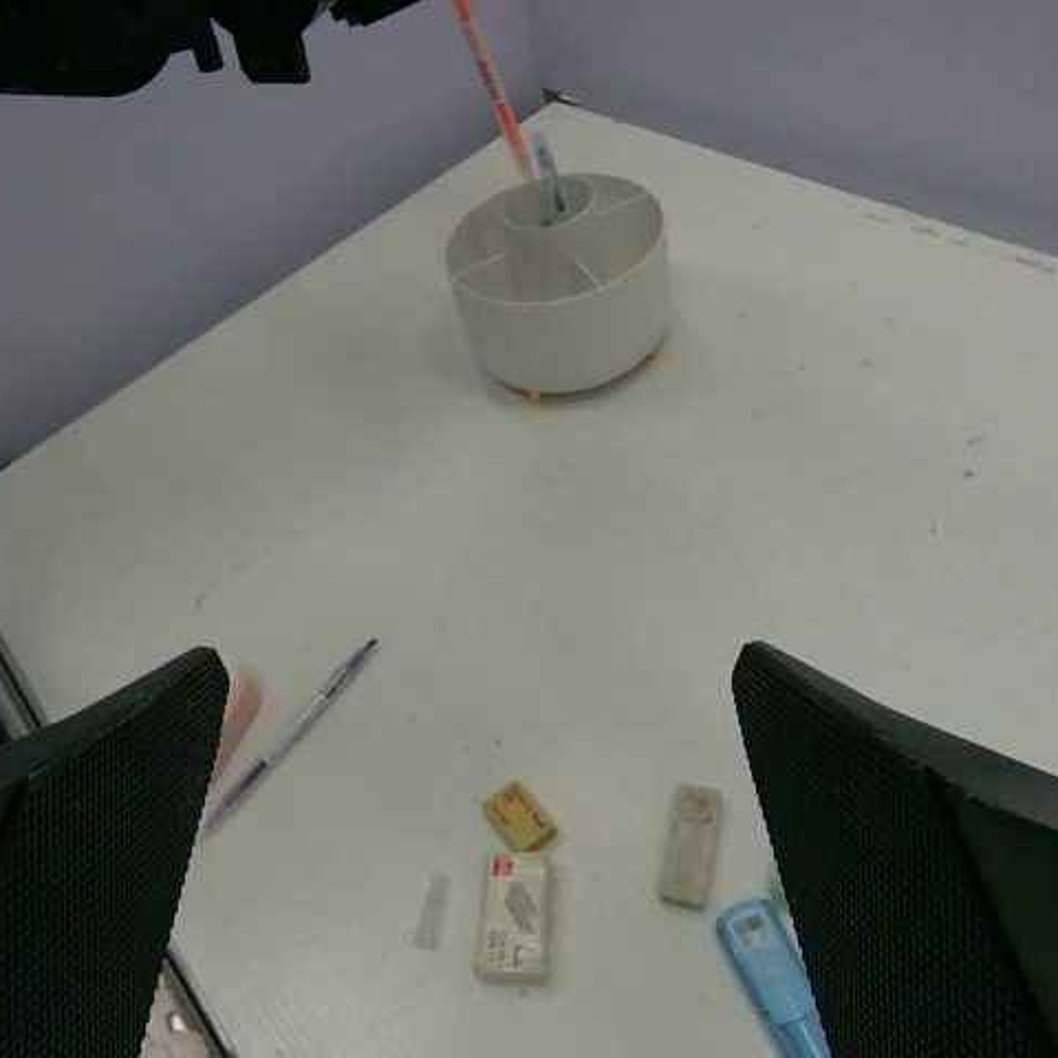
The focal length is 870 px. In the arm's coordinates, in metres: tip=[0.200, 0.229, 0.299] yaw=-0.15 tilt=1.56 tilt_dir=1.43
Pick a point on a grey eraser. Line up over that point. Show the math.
Grey eraser: at (697, 805)
Spot straight below the gripper: (641, 1000)
Offset right in the picture ≈ 0.035 m
Offset up in the picture ≈ 0.081 m
Picture right, in the arm's axes = (cos(yaw), sin(yaw)) = (cos(-0.15), sin(-0.15)) = (0.989, -0.149)
Picture up, in the arm's axes = (-sin(yaw), cos(yaw)) = (0.149, 0.989)
Move = offset right · picture right + offset up · picture up = 0.035 · (0.989, -0.149) + 0.081 · (0.149, 0.989) = (0.047, 0.075) m
Goal = tip + move = (0.200, 0.229) + (0.047, 0.075) = (0.247, 0.304) m
Distance to move = √(0.047² + 0.075²) = 0.089 m
Already lined up (within 0.02 m)? 0.089 ≥ 0.02, so no
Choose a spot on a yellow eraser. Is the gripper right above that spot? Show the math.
Yellow eraser: at (516, 814)
Spot straight below the gripper: (641, 1000)
Offset right in the picture ≈ -0.051 m
Offset up in the picture ≈ 0.082 m
Picture right, in the arm's axes = (cos(yaw), sin(yaw)) = (cos(-0.15), sin(-0.15)) = (0.989, -0.149)
Picture up, in the arm's axes = (-sin(yaw), cos(yaw)) = (0.149, 0.989)
Move = offset right · picture right + offset up · picture up = -0.051 · (0.989, -0.149) + 0.082 · (0.149, 0.989) = (-0.038, 0.089) m
Goal = tip + move = (0.200, 0.229) + (-0.038, 0.089) = (0.162, 0.318) m
Distance to move = √((-0.038)² + 0.089²) = 0.097 m
Lined up (within 0.02 m)? 0.097 ≥ 0.02, so no
